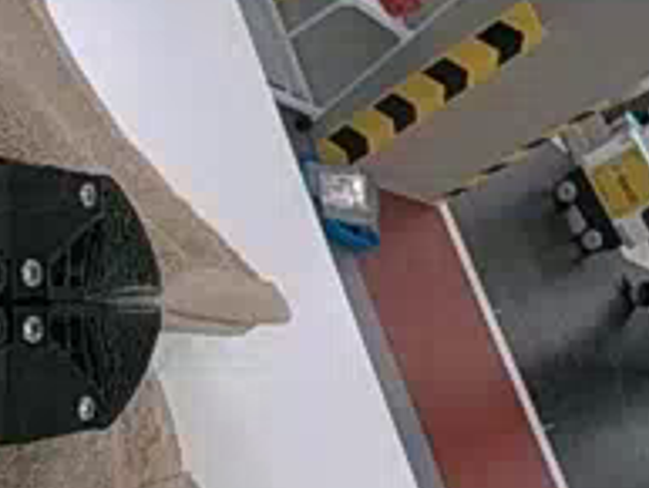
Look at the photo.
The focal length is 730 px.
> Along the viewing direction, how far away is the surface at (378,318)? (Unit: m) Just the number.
2.360
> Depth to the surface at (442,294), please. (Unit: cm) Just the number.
284.2
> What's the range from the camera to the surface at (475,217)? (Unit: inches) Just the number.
144.4
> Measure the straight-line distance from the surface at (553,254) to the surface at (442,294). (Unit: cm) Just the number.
191.6
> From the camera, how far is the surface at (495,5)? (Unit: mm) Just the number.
2072
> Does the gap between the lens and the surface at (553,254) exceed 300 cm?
Yes.
